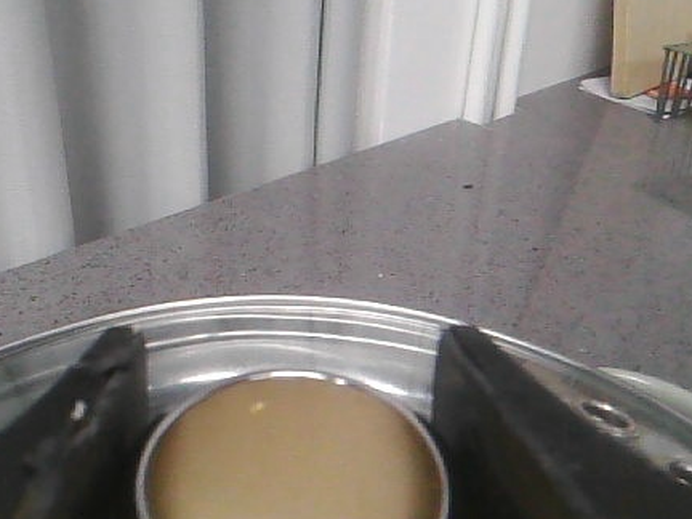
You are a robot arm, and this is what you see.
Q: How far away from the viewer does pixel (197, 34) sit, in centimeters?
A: 53.3 cm
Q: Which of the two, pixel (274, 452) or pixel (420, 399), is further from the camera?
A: pixel (420, 399)
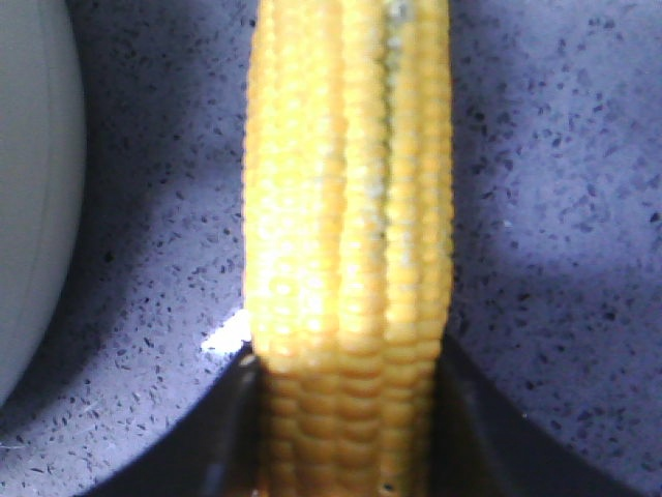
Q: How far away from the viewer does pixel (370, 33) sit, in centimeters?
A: 9.5 cm
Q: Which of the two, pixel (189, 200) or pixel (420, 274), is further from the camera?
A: pixel (189, 200)
